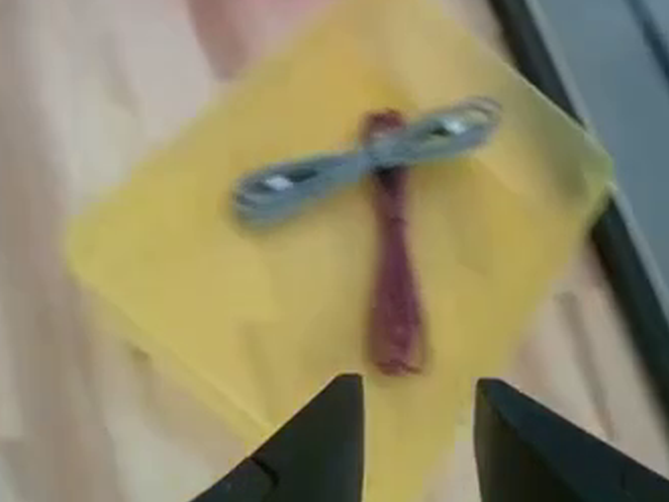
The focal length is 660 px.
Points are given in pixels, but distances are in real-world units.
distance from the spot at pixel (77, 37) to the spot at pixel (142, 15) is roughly forty-one millimetres
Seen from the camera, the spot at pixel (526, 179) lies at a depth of four hundred twenty-eight millimetres.
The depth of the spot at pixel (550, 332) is four hundred five millimetres.
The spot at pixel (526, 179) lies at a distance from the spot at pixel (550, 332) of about one hundred one millimetres.
